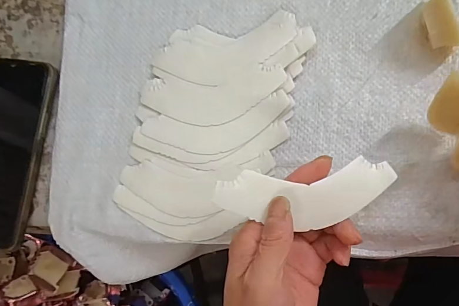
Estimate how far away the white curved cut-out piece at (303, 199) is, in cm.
22.3
